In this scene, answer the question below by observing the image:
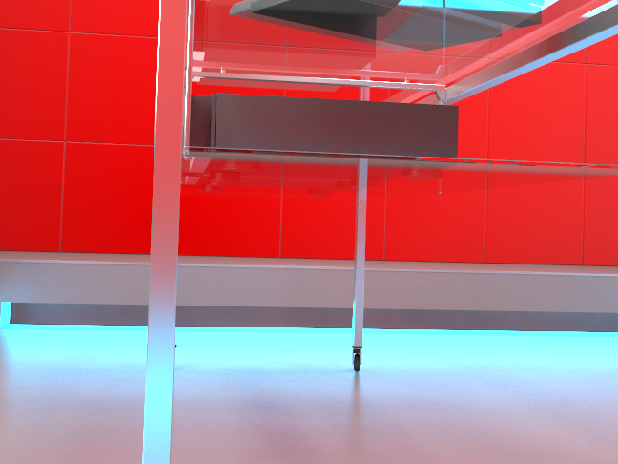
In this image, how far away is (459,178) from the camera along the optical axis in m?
1.15

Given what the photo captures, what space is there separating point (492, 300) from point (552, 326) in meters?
0.41

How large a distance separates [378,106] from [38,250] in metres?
2.98

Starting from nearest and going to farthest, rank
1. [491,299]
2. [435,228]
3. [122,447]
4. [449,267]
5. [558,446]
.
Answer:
[122,447]
[558,446]
[491,299]
[449,267]
[435,228]

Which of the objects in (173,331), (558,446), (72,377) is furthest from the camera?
(72,377)

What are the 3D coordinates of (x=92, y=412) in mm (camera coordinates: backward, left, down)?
(-1780, 452, 377)

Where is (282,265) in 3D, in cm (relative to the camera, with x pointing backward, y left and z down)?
(-315, 10, 13)

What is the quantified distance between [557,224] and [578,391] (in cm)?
209

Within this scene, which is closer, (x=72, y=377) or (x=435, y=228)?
(x=72, y=377)

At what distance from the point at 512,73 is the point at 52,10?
117 inches

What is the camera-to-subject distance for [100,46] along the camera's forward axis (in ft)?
12.5

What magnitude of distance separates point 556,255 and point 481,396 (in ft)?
7.35

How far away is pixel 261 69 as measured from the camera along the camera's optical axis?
1.52 meters

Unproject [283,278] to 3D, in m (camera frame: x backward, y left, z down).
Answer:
(-3.15, 0.09, 0.17)

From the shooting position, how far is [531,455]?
5.12 feet

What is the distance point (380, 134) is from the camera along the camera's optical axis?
112 cm

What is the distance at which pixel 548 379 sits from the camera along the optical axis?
2.38 m

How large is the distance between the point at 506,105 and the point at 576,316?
1133 millimetres

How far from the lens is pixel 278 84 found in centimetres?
169

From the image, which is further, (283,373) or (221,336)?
(221,336)

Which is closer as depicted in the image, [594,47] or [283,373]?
[283,373]

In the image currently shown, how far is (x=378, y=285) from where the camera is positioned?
3212 mm

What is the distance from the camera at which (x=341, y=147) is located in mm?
1116
